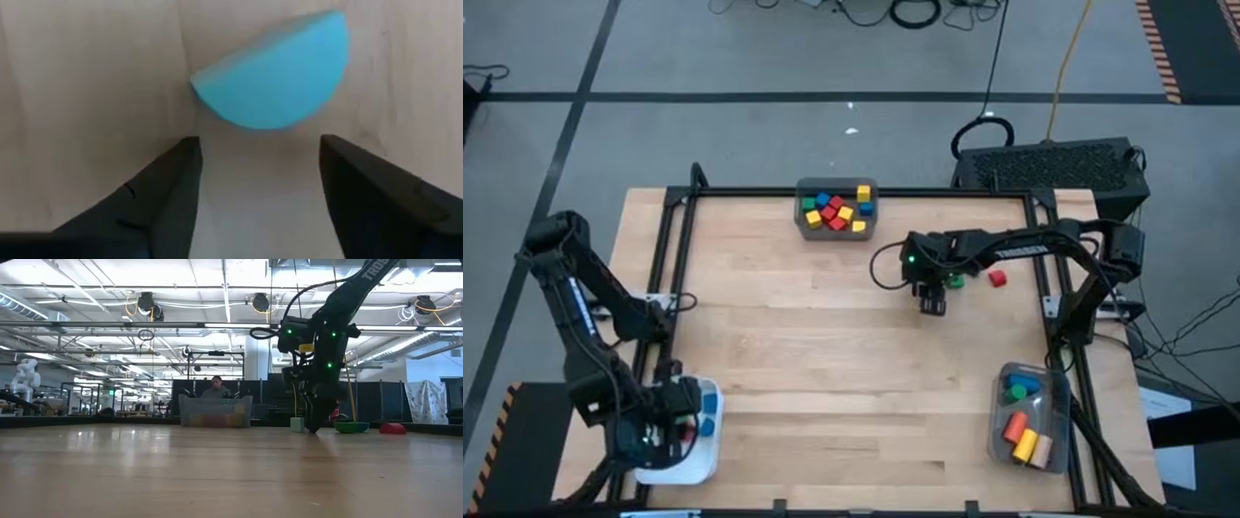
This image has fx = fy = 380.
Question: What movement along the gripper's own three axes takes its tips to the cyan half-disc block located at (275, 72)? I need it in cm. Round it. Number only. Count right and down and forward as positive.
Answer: 0, -3, 0

